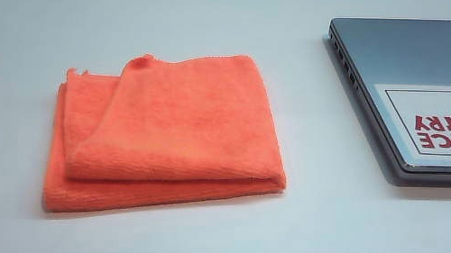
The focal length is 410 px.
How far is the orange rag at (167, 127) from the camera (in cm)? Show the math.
Actual size ≈ 16.3 cm
Edge pixels: (52, 139), (271, 118)
Size in pixels = sqrt((271 - 52)^2 + (139 - 118)^2) = 220 px
Distance = focal length * actual size / size in pixels = 410 * 16.3 / 220 = 30.4 cm
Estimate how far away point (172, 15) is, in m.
0.489
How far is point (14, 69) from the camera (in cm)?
38.5
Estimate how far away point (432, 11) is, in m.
0.518
